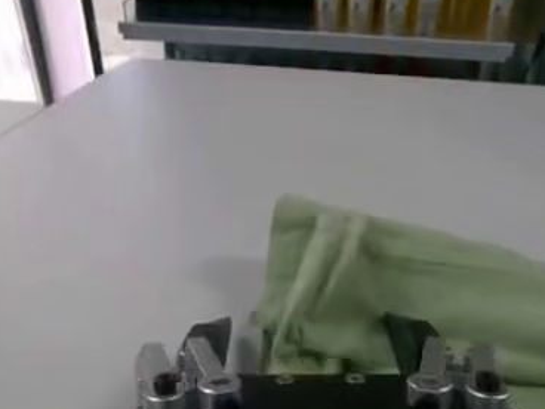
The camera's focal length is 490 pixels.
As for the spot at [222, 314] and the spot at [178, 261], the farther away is the spot at [178, 261].
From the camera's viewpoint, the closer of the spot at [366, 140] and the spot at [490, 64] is the spot at [366, 140].
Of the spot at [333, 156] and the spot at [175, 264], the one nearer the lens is the spot at [175, 264].
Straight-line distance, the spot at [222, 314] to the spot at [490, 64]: 1.13 metres.
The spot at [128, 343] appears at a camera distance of 0.25 metres.
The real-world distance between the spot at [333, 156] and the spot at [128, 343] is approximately 0.24 metres.
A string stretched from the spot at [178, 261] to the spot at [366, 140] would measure 0.23 metres.
